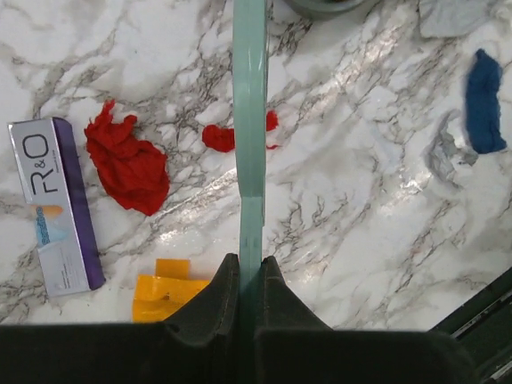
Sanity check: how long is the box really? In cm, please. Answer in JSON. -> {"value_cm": 18}
